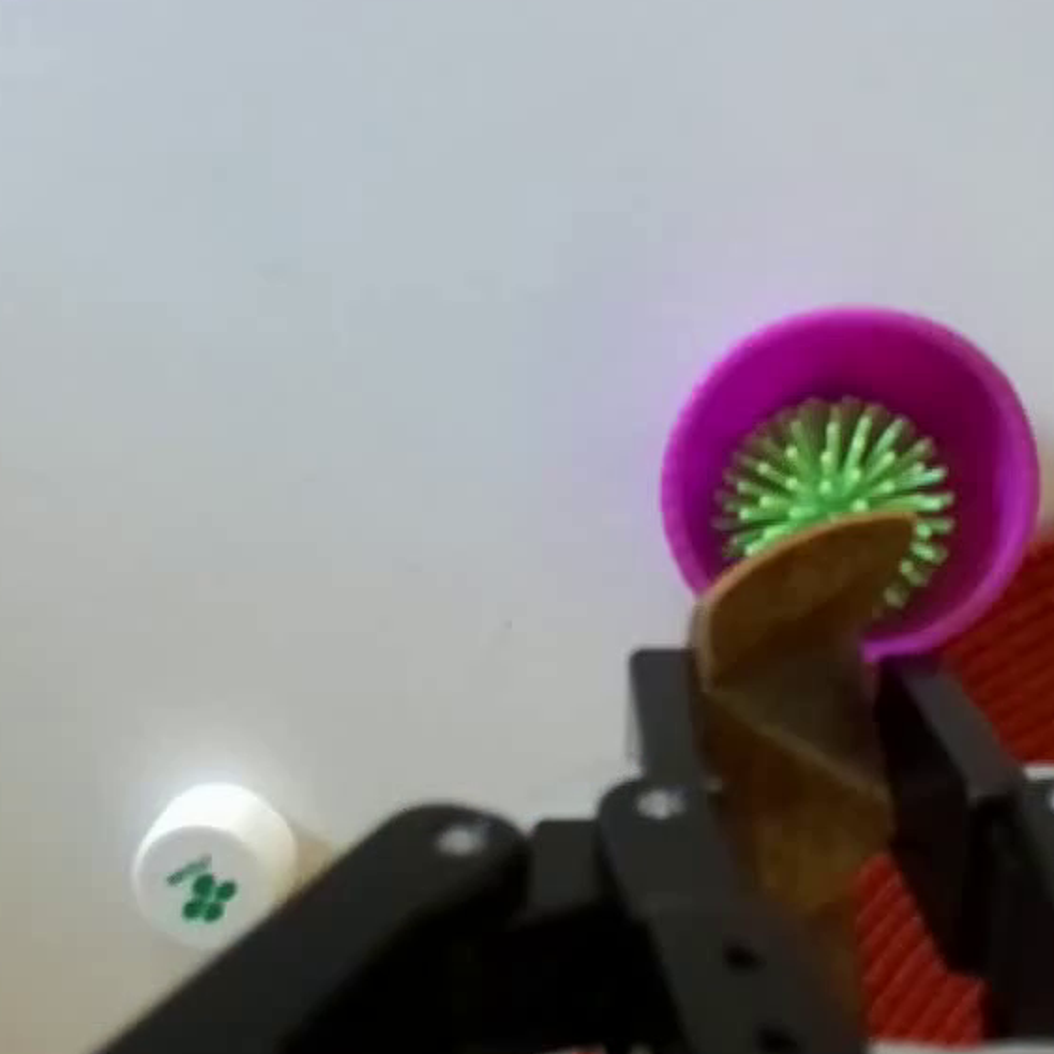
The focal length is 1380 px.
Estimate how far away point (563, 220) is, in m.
0.243
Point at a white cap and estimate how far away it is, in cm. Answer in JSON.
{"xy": [220, 852], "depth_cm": 26.9}
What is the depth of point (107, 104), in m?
0.245
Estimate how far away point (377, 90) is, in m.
0.240
